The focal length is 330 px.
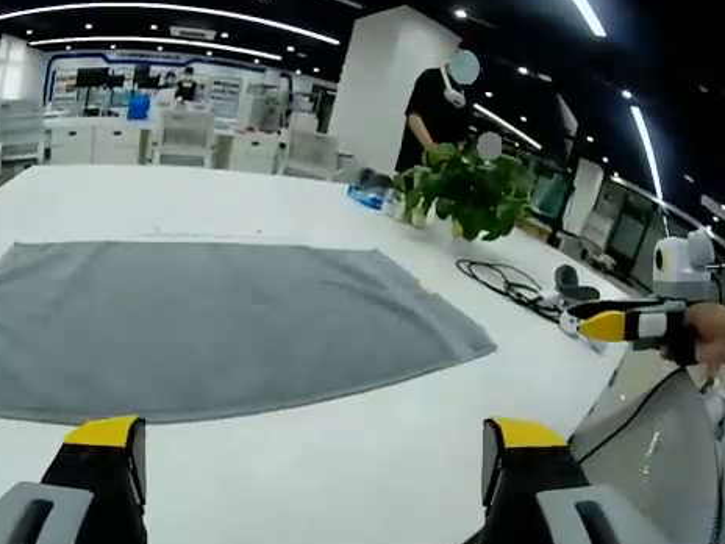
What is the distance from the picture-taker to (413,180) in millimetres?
927

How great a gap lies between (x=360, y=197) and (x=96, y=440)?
3.638ft

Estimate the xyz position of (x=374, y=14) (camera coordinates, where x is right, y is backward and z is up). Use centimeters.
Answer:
(24.5, -329.7, 326.0)

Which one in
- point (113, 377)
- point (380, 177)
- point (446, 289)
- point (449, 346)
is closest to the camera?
point (113, 377)

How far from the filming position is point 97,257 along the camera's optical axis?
0.372 m

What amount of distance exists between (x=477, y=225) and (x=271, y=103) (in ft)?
10.672

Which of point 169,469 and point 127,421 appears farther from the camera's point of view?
point 169,469

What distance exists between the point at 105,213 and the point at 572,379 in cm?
91.3

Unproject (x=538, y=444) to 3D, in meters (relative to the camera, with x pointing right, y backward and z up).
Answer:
(0.059, -0.087, -0.055)

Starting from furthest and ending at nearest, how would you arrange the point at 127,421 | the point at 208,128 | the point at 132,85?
the point at 132,85, the point at 208,128, the point at 127,421

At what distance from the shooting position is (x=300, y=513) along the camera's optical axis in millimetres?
186

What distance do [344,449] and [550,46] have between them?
14.006 feet

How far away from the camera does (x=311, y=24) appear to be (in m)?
4.135

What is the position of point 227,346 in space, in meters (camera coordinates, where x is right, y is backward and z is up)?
(-0.140, -0.320, -0.078)

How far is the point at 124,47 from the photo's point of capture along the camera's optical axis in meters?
4.033

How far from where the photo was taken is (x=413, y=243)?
0.864 metres

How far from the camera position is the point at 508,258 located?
1.054 m

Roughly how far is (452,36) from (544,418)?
4107 millimetres

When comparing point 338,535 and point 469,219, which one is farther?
point 469,219

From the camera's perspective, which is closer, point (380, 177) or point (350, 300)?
point (350, 300)

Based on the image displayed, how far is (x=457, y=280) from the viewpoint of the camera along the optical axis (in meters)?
0.707

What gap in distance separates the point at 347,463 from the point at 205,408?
12.8cm

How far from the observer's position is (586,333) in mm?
260
